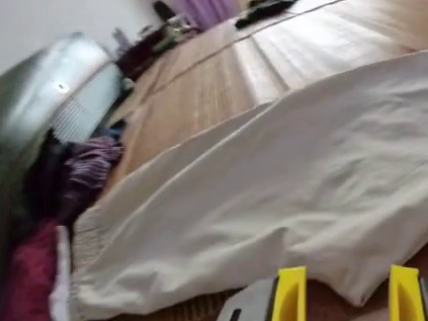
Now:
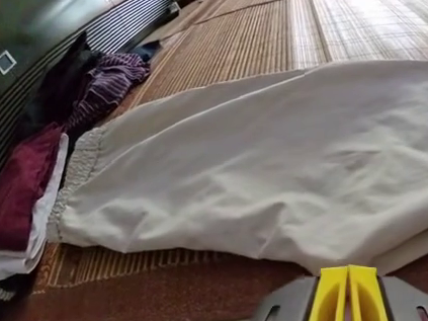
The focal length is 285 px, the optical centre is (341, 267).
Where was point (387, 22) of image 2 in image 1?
[330, 39]
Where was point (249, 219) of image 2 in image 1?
[257, 251]
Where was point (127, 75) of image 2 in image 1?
[104, 157]
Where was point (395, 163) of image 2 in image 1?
[380, 165]
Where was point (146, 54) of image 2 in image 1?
[115, 133]
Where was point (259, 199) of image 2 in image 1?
[261, 231]
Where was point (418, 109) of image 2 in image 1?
[386, 109]
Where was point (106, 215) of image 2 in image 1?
[122, 284]
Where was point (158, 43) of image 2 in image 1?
[123, 120]
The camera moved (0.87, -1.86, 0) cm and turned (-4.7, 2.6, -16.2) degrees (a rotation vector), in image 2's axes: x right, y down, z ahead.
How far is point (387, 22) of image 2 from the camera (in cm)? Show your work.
In image 1: (330, 39)
Lens distortion: too large to triangulate
Depth by eye: about 77.8 cm
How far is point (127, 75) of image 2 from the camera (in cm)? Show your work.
In image 1: (104, 157)
Lens distortion: too large to triangulate
Depth by eye: about 74.3 cm
